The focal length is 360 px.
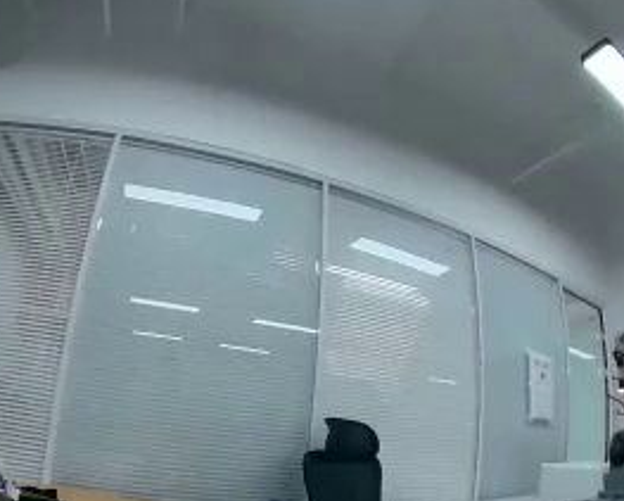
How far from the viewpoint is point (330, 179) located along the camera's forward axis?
2.14 meters

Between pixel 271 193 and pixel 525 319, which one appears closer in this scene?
pixel 271 193

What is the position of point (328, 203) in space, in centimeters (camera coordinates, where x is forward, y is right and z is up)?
(207.2, 9.3, 26.2)

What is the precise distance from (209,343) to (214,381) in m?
0.17

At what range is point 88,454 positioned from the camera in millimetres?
1026

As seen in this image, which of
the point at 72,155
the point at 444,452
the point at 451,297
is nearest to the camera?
the point at 72,155

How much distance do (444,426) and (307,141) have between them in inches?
70.48

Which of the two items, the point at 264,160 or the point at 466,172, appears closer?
the point at 264,160

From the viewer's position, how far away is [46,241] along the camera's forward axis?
1317mm

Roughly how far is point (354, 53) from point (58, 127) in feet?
6.74

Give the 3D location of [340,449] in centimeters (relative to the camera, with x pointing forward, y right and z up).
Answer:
(131.8, 14.9, -78.9)

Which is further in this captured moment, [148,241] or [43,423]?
[148,241]

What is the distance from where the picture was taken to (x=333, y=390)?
1.61 m

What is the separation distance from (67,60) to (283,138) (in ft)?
4.43

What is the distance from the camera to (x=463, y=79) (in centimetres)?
284.3

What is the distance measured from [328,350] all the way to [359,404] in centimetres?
30.7

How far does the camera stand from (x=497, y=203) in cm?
293.3

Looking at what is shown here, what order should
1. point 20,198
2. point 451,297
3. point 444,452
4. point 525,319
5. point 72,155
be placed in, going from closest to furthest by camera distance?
point 20,198
point 72,155
point 444,452
point 451,297
point 525,319

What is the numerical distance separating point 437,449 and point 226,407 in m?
1.19

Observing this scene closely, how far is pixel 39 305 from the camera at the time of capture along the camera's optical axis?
118.6 cm

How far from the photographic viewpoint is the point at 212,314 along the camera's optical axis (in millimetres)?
1509

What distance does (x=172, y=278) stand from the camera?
149.7cm

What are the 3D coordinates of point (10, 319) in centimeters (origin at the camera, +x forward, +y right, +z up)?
(110.5, -120.6, -21.4)
